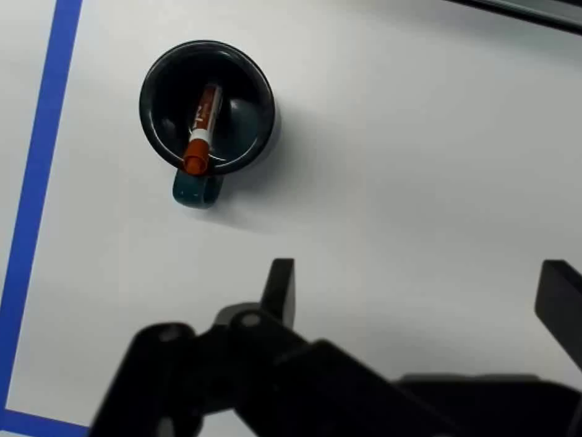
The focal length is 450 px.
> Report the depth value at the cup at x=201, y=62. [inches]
Roughly 14 inches.
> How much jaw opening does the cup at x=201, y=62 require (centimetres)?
Roughly 10 centimetres.
